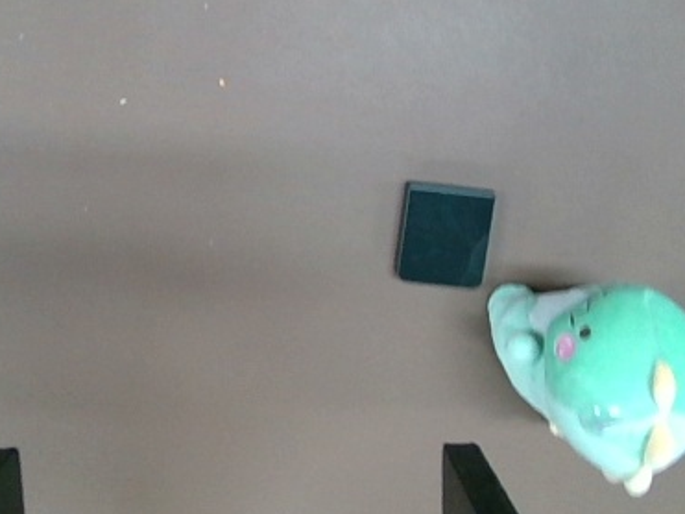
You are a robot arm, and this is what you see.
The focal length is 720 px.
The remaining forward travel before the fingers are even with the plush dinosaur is 27 centimetres.
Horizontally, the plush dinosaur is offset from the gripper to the right.
